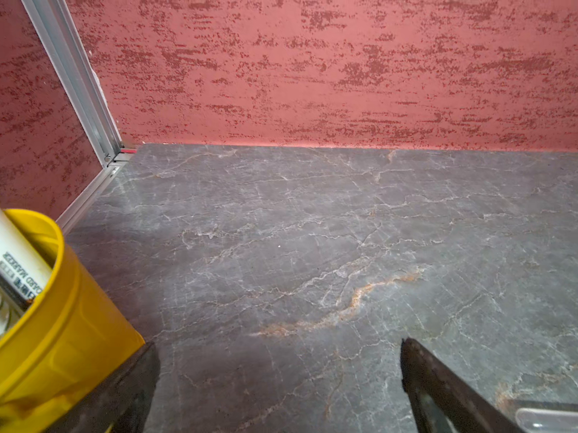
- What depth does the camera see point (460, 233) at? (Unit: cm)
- about 29.2 centimetres
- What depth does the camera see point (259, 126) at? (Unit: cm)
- about 43.0 centimetres
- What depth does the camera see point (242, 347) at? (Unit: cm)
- about 18.9 centimetres
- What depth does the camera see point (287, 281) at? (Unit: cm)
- about 23.3 centimetres
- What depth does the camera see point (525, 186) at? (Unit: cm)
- about 36.7 centimetres
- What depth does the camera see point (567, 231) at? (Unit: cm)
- about 30.2 centimetres
